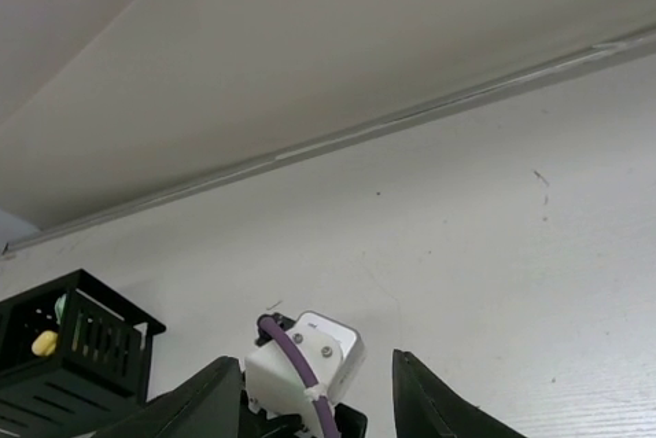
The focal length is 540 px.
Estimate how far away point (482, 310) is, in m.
0.466
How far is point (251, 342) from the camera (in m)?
0.554
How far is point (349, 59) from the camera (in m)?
0.591
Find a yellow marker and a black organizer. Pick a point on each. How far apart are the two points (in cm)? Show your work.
Yellow marker: at (44, 346), depth ≈ 47.1 cm
Black organizer: at (28, 401), depth ≈ 50.7 cm
Offset across the image ≈ 6.6 cm
Depth offset = 50.7 - 47.1 = 3.6 cm
Total distance = √(offset across the image² + depth offset²) = √(6.6² + 3.6²) = 7.5 cm
